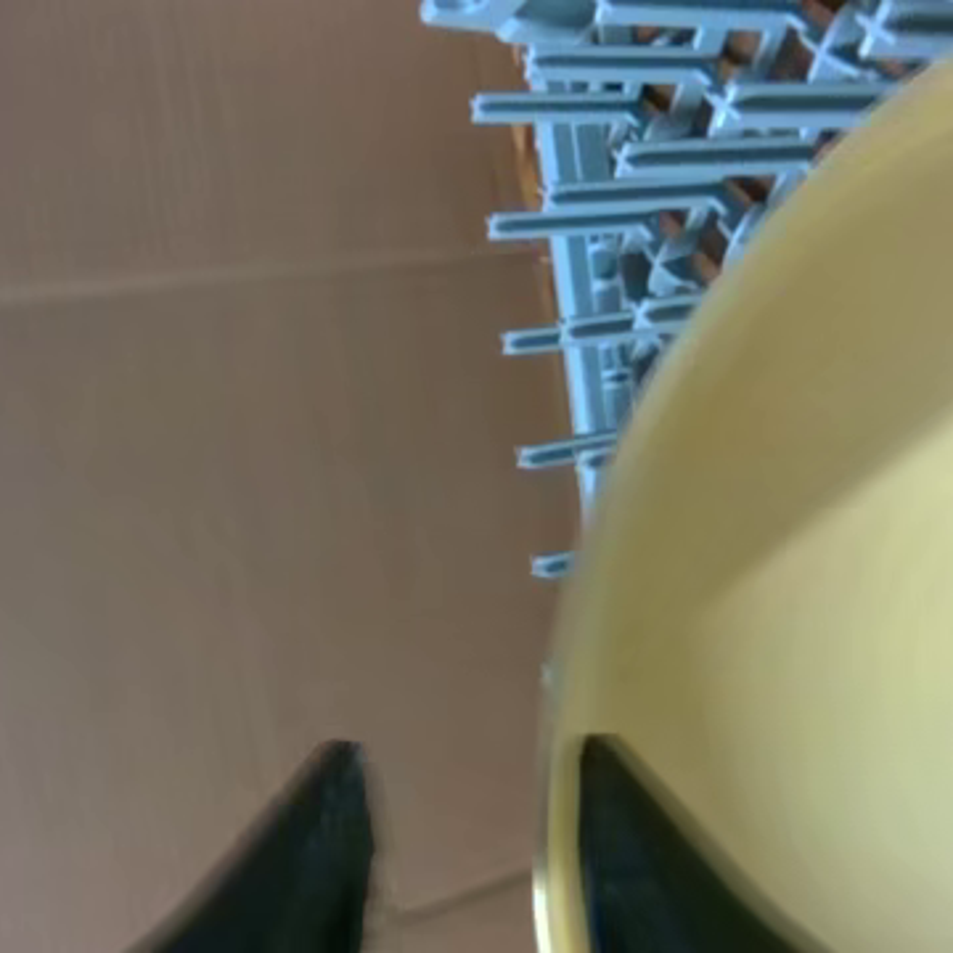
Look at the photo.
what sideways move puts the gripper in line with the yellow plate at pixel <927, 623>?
Right 0.063m
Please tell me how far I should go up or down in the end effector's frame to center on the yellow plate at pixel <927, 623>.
Up 0.007m
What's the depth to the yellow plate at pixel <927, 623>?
About 0.111m
